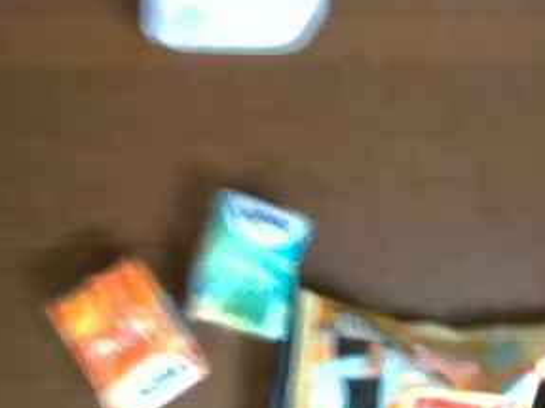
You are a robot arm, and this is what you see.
[INFO] the teal-green packet measured width (inches): 2.2
[INFO] the cream snack bag near (403, 395) depth value (inches): 12.8
